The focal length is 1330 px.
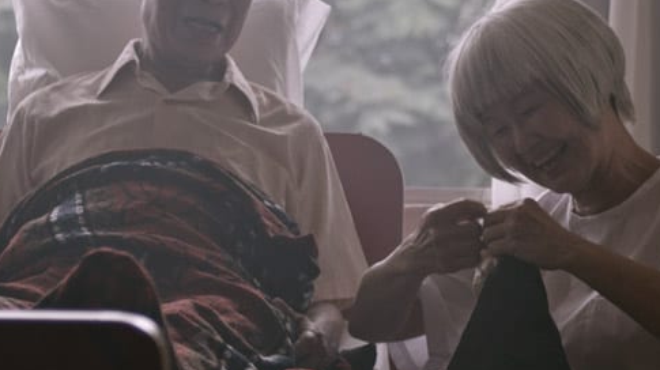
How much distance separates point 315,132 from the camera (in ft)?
7.72

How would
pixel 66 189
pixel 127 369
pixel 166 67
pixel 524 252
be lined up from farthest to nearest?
pixel 166 67, pixel 66 189, pixel 524 252, pixel 127 369

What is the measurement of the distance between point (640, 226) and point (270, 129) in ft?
2.49

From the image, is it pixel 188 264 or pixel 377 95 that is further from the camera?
pixel 377 95

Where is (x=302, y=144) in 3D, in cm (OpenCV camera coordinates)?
(-5, -7, 232)

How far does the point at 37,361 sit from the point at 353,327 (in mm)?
909

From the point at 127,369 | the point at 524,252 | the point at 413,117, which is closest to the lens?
the point at 127,369

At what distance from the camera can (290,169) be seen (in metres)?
2.29

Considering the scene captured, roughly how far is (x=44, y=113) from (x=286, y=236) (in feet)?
1.77

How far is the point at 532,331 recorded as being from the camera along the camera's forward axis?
1591 mm

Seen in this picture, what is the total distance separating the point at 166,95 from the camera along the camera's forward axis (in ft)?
7.54

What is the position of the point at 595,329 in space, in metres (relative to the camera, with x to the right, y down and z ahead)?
(0.35, 0.19, 1.77)

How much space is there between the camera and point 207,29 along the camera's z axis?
7.42 ft

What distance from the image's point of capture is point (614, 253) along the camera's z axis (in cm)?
159

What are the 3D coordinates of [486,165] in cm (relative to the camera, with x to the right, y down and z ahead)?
(22, -3, 188)

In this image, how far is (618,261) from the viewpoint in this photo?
157cm

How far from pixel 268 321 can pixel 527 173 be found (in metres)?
0.41

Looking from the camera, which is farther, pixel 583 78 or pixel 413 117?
pixel 413 117

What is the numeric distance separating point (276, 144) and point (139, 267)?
1009mm

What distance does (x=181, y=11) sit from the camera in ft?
7.42

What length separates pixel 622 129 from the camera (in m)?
1.84

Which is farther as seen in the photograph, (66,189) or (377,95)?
(377,95)

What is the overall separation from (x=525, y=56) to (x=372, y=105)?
3999 mm
